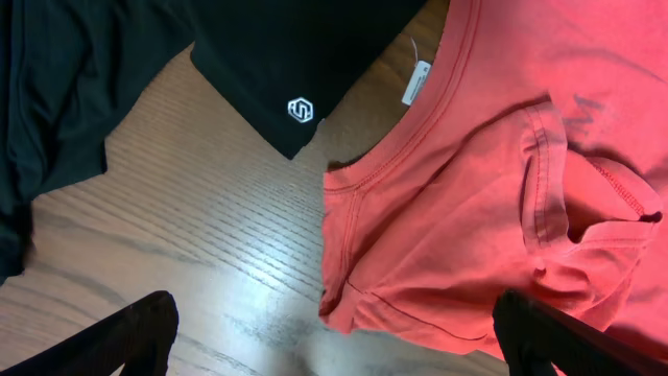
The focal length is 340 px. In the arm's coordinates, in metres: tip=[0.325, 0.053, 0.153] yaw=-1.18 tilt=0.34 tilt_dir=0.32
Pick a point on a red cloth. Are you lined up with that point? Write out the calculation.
Red cloth: pixel (504, 196)
Spot straight below the gripper: (329, 208)
Gap right in the image ≈ 0.130 m
Gap up in the image ≈ 0.010 m
Image right, in the arm's axes = (cos(yaw), sin(yaw)) = (cos(-1.18), sin(-1.18)) = (0.381, -0.925)
Image up, in the arm's axes = (-sin(yaw), cos(yaw)) = (0.925, 0.381)
Move = gap right * image right + gap up * image up = 0.130 * (0.381, -0.925) + 0.010 * (0.925, 0.381) = (0.059, -0.116) m
Target = tip + move = (0.325, 0.053) + (0.059, -0.116) = (0.384, -0.063) m
Length of the move = sqrt(0.059^2 + (-0.116)^2) = 0.130 m
Lined up (within 0.02 m)? 0.130 >= 0.02, so no
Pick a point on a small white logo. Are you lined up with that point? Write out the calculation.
Small white logo: pixel (300, 108)
Spot straight below the gripper: (329, 208)
Gap right in the image ≈ -0.021 m
Gap up in the image ≈ 0.072 m
Image right, in the arm's axes = (cos(yaw), sin(yaw)) = (cos(-1.18), sin(-1.18)) = (0.381, -0.925)
Image up, in the arm's axes = (-sin(yaw), cos(yaw)) = (0.925, 0.381)
Move = gap right * image right + gap up * image up = -0.021 * (0.381, -0.925) + 0.072 * (0.925, 0.381) = (0.059, 0.047) m
Target = tip + move = (0.325, 0.053) + (0.059, 0.047) = (0.384, 0.100) m
Length of the move = sqrt(0.059^2 + 0.047^2) = 0.075 m
Lined up (within 0.02 m)? 0.075 >= 0.02, so no
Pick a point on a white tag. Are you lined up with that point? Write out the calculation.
White tag: pixel (415, 84)
Spot straight below the gripper: (329, 208)
Gap right in the image ≈ 0.063 m
Gap up in the image ≈ 0.092 m
Image right, in the arm's axes = (cos(yaw), sin(yaw)) = (cos(-1.18), sin(-1.18)) = (0.381, -0.925)
Image up, in the arm's axes = (-sin(yaw), cos(yaw)) = (0.925, 0.381)
Move = gap right * image right + gap up * image up = 0.063 * (0.381, -0.925) + 0.092 * (0.925, 0.381) = (0.109, -0.023) m
Target = tip + move = (0.325, 0.053) + (0.109, -0.023) = (0.434, 0.030) m
Length of the move = sqrt(0.109^2 + (-0.023)^2) = 0.111 m
Lined up (within 0.02 m)? 0.111 >= 0.02, so no
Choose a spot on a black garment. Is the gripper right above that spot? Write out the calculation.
Black garment: pixel (284, 51)
Spot straight below the gripper: (329, 208)
Gap right in the image ≈ -0.032 m
Gap up in the image ≈ 0.111 m
Image right, in the arm's axes = (cos(yaw), sin(yaw)) = (cos(-1.18), sin(-1.18)) = (0.381, -0.925)
Image up, in the arm's axes = (-sin(yaw), cos(yaw)) = (0.925, 0.381)
Move = gap right * image right + gap up * image up = -0.032 * (0.381, -0.925) + 0.111 * (0.925, 0.381) = (0.090, 0.072) m
Target = tip + move = (0.325, 0.053) + (0.090, 0.072) = (0.415, 0.125) m
Length of the move = sqrt(0.090^2 + 0.072^2) = 0.115 m
Lined up (within 0.02 m)? 0.115 >= 0.02, so no
